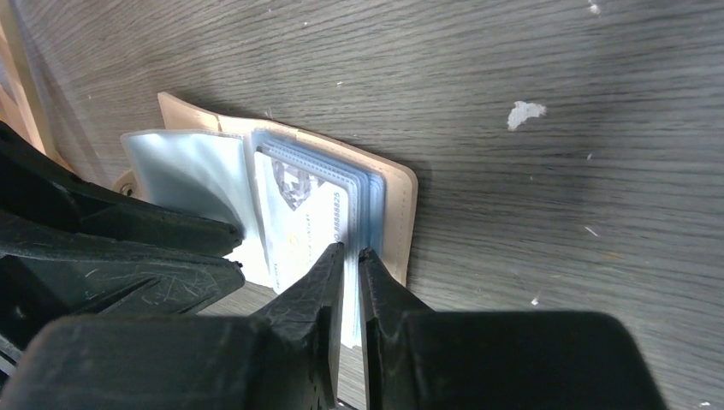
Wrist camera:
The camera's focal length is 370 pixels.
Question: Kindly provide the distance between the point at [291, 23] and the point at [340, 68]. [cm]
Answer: 2.5 cm

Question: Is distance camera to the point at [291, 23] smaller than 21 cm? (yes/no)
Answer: Yes

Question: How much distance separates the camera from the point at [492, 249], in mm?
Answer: 123 mm

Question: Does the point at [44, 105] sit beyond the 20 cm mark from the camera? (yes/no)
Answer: Yes

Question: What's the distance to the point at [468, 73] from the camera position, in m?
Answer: 0.103 m

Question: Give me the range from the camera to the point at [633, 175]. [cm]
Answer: 9.0 cm

